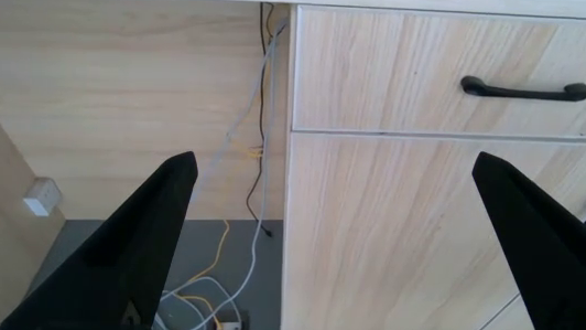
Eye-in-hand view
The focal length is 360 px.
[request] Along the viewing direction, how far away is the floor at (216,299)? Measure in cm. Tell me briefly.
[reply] Around 106.9 centimetres.
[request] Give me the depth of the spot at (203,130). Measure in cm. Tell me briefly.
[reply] The depth is 98.9 centimetres.
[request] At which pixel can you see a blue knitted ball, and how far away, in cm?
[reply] I can't answer that: there isn't a blue knitted ball in the photo.
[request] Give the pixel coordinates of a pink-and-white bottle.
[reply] I can't spot any pink-and-white bottle.
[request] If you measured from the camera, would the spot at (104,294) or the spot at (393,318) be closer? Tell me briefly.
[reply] Closer: the spot at (104,294)
